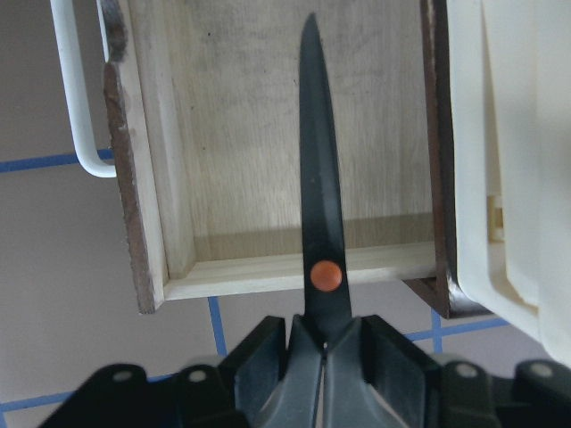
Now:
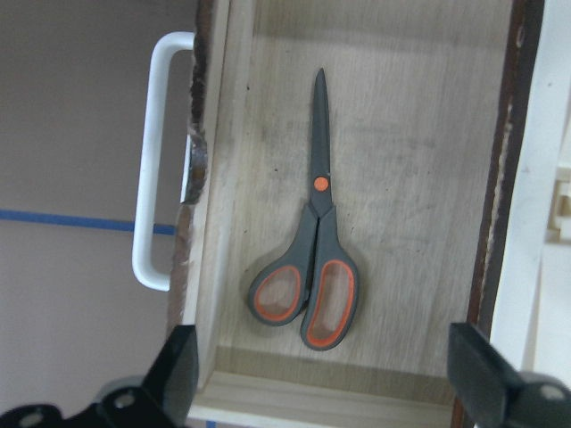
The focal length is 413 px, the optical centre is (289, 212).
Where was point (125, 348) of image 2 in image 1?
[111, 282]
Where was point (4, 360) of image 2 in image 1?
out of view
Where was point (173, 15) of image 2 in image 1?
out of view
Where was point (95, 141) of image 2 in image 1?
[23, 74]
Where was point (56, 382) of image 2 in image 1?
[51, 330]
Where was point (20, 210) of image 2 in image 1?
out of view
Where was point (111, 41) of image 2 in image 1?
out of view
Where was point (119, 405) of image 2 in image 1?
on the gripper
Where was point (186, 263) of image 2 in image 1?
[125, 127]
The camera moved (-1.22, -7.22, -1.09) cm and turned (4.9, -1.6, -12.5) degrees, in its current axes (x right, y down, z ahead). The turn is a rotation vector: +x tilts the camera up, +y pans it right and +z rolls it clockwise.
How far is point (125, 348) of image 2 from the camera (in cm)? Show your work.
Same point in image 1: (111, 282)
Lens distortion: small
Corrected for the turn = (111, 282) rotated by (-4.9, 1.6, 12.5) degrees = (107, 278)
Parallax in y = 278 - 348 = -70 px
Pixels from centre = 278 - 212 = 66 px
Depth = (focal length * move down - pixels from centre * move ahead) / parallax = (413 * (-7.22) - 66 * (-1.09)) / (-70) = (-2981.86 - (-71.94)) / (-70) = -2909.92 / (-70) = 41.6 cm
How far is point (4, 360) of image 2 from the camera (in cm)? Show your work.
Same point in image 1: out of view, so can't triangulate
Depth ≈ 41.0 cm
